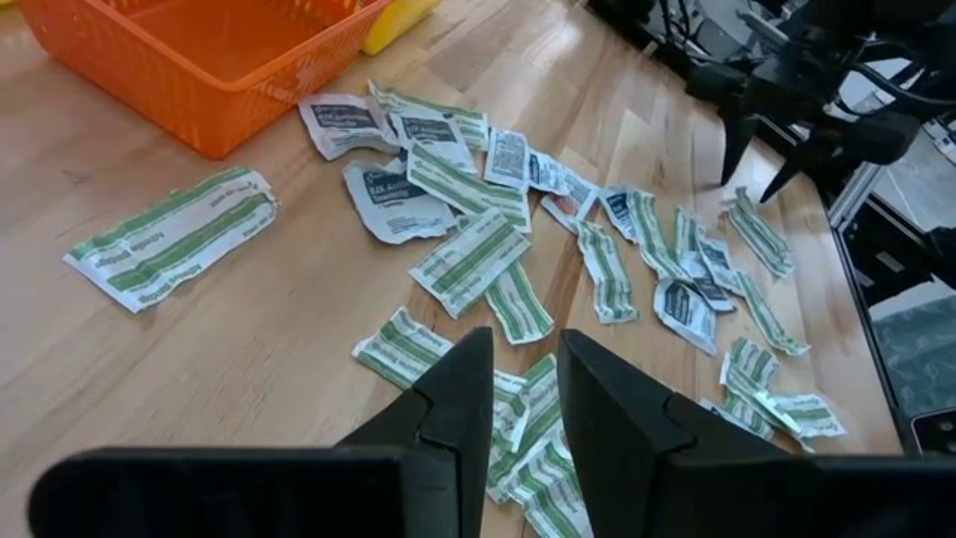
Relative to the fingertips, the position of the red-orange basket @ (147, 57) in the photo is higher.
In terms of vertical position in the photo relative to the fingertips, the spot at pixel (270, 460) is further down.
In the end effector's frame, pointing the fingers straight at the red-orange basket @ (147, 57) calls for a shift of 5.4 in left and 2.8 in up.
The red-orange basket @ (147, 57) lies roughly 7.3 in from the fingertips.
